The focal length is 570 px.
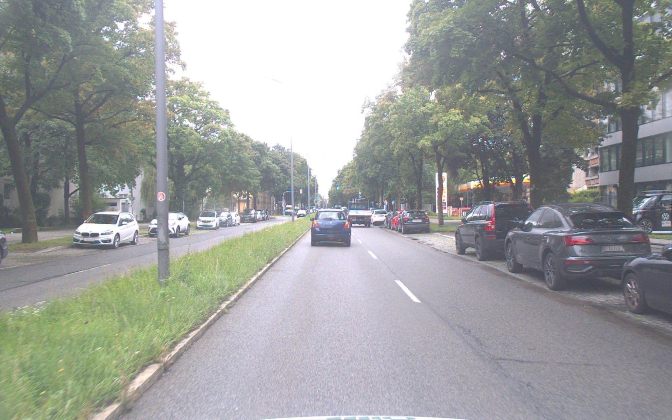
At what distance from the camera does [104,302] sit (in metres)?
6.59

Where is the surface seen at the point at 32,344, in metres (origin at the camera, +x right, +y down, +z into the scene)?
(-2.73, 1.16, 4.99)

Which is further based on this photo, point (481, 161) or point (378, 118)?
point (481, 161)

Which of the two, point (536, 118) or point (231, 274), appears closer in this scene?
point (231, 274)

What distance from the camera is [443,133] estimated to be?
34307 millimetres

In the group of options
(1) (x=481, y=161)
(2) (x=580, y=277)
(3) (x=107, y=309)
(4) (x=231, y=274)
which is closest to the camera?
(3) (x=107, y=309)

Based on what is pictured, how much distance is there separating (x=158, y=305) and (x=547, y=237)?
849 centimetres

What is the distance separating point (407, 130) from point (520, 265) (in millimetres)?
26710

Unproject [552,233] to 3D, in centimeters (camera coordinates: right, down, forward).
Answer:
(438, 53, 1175)

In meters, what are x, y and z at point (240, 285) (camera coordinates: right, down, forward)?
(-1.79, 1.33, 10.02)

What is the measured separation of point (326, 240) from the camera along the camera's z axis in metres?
23.2

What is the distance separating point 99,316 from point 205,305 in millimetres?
1503

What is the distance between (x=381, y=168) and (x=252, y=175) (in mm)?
17651

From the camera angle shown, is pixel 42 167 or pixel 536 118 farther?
pixel 42 167

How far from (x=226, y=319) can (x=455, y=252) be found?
14.2 m

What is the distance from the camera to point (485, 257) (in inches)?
680

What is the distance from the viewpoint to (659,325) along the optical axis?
7.99m

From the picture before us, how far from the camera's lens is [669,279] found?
803cm

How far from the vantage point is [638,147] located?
14353 millimetres

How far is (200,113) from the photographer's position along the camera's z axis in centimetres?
4788

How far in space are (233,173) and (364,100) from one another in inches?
1273

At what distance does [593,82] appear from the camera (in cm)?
2255

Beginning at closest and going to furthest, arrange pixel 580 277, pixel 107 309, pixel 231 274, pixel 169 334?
pixel 169 334 → pixel 107 309 → pixel 231 274 → pixel 580 277
